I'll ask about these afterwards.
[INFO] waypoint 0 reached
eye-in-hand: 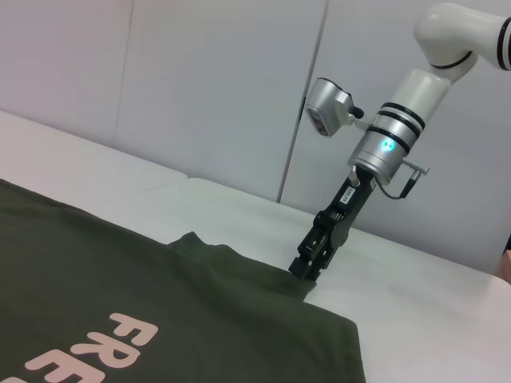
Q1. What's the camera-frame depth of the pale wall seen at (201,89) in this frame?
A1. about 869 mm

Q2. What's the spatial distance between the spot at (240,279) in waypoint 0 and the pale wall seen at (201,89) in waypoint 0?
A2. about 438 mm

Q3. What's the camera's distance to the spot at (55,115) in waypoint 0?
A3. about 1002 mm

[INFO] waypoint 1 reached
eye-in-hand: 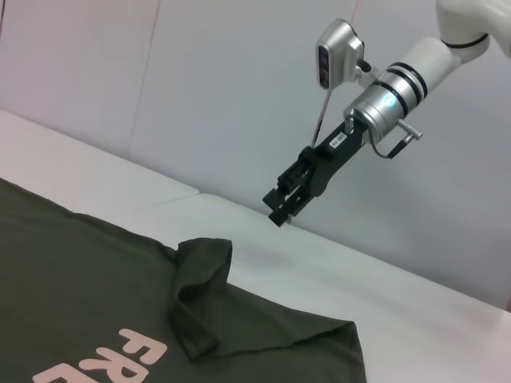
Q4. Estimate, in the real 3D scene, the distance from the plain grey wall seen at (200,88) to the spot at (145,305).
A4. about 505 mm

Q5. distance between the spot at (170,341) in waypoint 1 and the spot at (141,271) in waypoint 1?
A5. about 126 mm

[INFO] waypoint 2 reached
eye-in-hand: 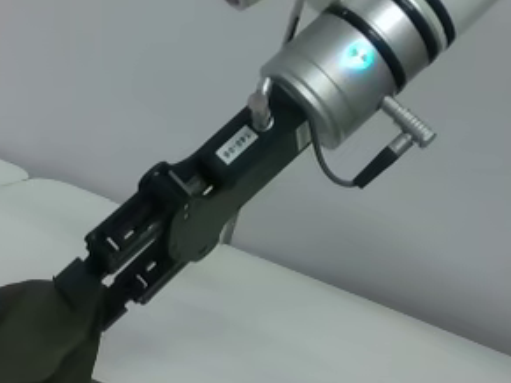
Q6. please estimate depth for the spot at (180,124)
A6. about 851 mm

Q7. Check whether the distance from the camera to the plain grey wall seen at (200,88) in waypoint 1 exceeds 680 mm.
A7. yes

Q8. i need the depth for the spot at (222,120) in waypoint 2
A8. about 840 mm

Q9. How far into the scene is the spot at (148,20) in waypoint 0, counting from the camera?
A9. about 875 mm

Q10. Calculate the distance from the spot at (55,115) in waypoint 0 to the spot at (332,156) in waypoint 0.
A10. about 576 mm

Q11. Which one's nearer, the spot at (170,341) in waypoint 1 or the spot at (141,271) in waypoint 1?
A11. the spot at (170,341) in waypoint 1

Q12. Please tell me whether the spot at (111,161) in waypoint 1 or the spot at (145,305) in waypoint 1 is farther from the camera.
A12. the spot at (111,161) in waypoint 1

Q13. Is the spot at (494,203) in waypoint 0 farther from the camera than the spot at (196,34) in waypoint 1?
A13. no

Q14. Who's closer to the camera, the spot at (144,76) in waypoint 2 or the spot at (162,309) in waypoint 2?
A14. the spot at (162,309) in waypoint 2

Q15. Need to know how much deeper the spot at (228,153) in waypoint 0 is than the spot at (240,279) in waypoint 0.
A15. about 336 mm

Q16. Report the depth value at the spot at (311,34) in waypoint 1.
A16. about 785 mm

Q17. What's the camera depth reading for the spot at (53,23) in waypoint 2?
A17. about 866 mm

